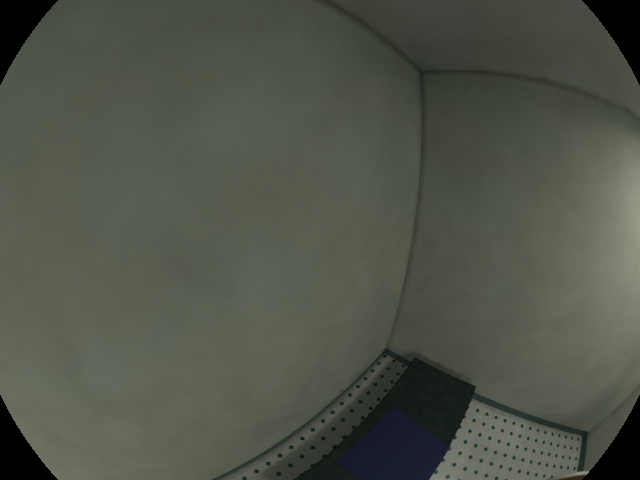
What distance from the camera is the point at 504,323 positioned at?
1068 millimetres

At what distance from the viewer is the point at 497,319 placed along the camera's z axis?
1.11m

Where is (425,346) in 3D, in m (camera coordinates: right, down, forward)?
(0.975, 0.984, 1.646)

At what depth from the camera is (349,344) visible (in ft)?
4.21

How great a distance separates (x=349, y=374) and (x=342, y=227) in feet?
4.34

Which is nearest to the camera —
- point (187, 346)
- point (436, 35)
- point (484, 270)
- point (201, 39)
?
point (201, 39)

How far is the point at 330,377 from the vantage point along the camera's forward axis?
1260 mm

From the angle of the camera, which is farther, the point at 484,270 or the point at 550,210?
the point at 484,270

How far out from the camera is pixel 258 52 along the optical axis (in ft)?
1.34

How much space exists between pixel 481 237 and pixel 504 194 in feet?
1.06

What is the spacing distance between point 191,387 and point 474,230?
5.552 feet

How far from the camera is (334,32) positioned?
531mm

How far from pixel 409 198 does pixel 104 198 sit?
1465 millimetres

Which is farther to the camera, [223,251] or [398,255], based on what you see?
[398,255]

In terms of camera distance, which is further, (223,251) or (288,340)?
(288,340)

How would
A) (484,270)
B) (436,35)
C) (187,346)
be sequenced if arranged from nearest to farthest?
(187,346) < (436,35) < (484,270)

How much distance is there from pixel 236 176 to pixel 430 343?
1967 mm

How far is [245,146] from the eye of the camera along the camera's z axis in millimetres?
492

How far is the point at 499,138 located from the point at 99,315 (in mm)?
1875

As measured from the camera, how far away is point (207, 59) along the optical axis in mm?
332

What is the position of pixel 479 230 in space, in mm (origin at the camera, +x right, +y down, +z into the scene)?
(1036, -62, 1124)

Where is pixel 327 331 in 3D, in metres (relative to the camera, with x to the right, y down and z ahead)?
(0.038, 0.468, 1.028)

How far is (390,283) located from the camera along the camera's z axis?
1.46 meters
